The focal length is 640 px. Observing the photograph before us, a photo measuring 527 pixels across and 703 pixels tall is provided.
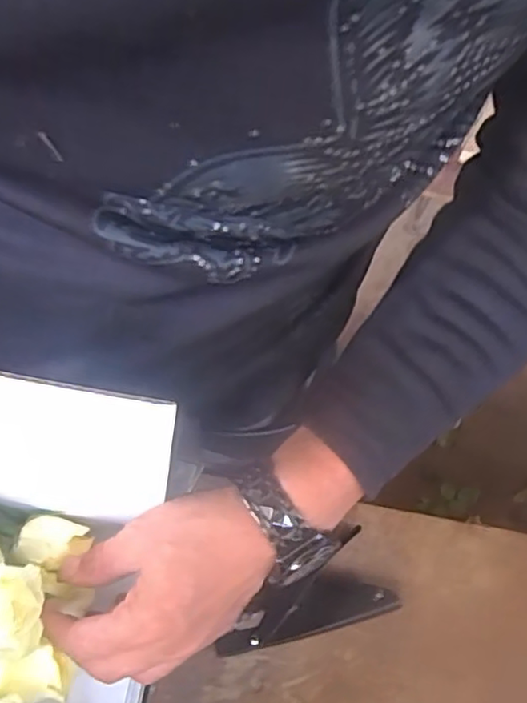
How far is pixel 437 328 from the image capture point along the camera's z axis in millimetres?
327

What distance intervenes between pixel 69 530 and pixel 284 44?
0.27 metres

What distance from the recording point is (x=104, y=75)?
20.7cm

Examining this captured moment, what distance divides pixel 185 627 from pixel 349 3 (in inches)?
10.12

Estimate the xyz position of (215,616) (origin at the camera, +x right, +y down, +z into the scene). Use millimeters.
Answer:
(-24, 136, 308)

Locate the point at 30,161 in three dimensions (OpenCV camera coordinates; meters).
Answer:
(-0.083, -0.063, 0.243)

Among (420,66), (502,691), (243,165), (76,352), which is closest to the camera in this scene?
(420,66)

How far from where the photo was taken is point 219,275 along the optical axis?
0.942ft

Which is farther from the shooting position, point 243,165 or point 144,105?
point 243,165

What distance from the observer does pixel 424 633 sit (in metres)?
0.49

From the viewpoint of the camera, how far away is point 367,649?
49.0cm

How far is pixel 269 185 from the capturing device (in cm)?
24.9

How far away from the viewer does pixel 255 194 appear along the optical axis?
0.832 feet

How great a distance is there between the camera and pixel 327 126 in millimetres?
226

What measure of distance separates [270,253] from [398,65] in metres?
0.10

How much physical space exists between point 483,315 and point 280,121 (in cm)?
15.3

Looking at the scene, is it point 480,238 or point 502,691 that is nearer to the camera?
point 480,238

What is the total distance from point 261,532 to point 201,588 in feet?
0.13

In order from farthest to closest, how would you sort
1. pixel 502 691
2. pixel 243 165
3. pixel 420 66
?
pixel 502 691 > pixel 243 165 > pixel 420 66

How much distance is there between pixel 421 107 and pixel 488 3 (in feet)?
0.13

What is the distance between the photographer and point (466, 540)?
0.53m

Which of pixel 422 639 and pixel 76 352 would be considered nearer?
pixel 76 352

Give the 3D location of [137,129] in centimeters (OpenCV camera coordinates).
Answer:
(-4.1, -6.8, 22.7)
